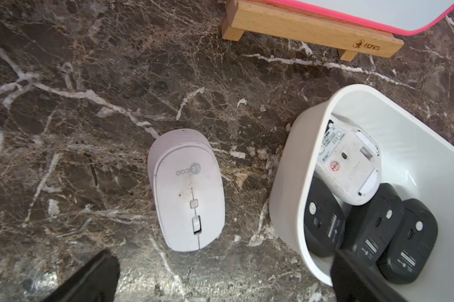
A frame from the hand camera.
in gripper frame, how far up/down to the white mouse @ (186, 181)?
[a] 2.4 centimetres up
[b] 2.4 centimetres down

b

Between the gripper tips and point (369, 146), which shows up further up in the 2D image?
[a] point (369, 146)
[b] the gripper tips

a

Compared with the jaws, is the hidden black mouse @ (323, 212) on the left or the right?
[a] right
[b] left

a

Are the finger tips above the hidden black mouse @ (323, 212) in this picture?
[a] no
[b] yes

a

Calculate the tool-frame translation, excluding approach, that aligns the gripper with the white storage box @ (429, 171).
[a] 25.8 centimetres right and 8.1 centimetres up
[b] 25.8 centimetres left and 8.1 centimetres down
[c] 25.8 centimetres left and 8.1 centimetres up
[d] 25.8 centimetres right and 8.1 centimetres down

d

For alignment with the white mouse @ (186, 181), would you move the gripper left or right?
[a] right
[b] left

b

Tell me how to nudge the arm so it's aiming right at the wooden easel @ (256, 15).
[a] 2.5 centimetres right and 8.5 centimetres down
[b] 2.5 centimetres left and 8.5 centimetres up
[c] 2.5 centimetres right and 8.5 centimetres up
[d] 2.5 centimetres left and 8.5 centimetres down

c

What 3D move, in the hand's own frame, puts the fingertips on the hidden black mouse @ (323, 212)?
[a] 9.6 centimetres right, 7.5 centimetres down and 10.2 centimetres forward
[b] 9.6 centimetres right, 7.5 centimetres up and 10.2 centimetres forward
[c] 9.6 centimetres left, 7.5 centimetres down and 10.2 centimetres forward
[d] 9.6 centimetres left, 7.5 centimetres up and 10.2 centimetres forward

a

